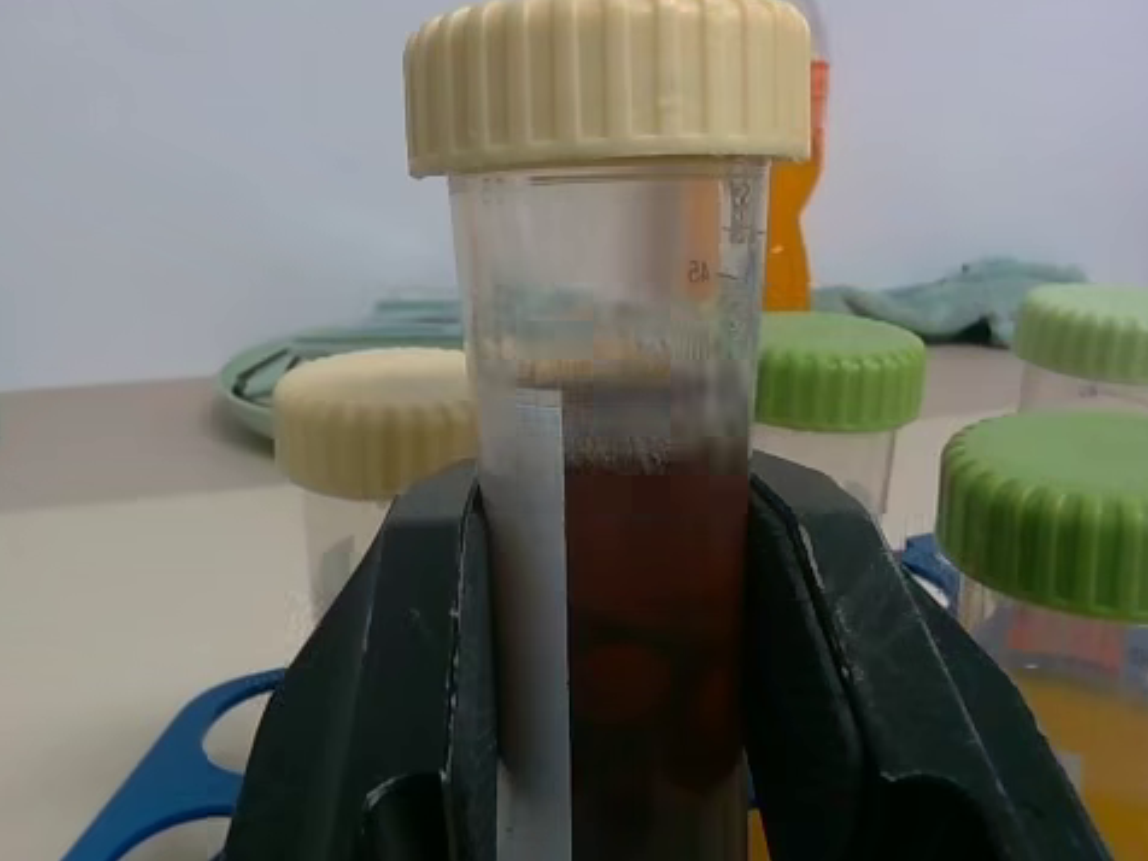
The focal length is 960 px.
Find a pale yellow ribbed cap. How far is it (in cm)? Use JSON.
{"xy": [608, 71], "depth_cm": 6.6}
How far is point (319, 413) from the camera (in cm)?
12.1
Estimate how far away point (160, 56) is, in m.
0.504
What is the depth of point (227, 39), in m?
0.511
